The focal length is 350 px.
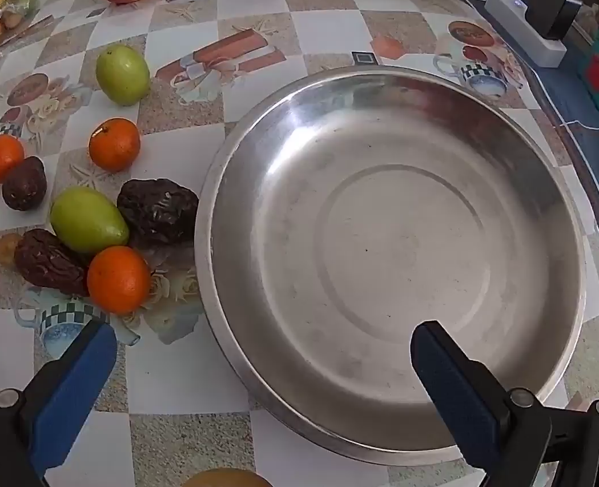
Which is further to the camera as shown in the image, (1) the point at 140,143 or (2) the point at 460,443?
(1) the point at 140,143

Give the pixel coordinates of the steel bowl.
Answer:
(566, 231)

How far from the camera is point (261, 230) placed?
0.199 m

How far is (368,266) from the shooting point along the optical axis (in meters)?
0.197

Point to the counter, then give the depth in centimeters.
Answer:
[206, 448], 15.5 centimeters

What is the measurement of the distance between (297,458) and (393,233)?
13.7 centimetres

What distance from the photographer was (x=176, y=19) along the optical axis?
0.879 feet

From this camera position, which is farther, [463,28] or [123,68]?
[463,28]

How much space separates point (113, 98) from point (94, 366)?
21.1 cm

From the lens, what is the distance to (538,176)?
0.197 metres

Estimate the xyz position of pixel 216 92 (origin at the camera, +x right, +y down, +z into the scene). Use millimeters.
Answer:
(-60, -113, 240)

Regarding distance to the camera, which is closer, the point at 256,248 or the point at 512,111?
the point at 256,248

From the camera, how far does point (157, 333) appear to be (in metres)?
0.177

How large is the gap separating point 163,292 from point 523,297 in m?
0.220

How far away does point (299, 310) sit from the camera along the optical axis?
186 millimetres

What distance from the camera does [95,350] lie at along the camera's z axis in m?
0.086

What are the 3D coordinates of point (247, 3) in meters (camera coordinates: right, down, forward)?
(-0.045, -0.231, 0.279)

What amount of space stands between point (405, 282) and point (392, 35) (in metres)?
0.220

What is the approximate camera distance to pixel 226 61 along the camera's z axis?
25.0 cm
